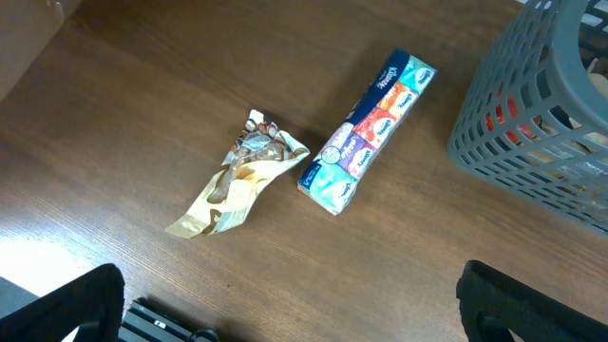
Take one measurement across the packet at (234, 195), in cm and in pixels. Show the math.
Real size ≈ 18.0 cm
Endpoints: (206, 235), (281, 130)
Size in pixels = √((281 - 206)² + (235 - 130)²) = 129 px
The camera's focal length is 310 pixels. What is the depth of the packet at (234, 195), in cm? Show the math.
Distance from the camera = focal length × real size / size in pixels = 310 × 18.0 / 129 = 43.3 cm
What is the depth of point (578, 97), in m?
0.220
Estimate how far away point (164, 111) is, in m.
0.498
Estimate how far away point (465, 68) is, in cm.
53.4
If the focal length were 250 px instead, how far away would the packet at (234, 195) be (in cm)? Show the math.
Distance from the camera = focal length × real size / size in pixels = 250 × 18.0 / 129 = 34.9 cm
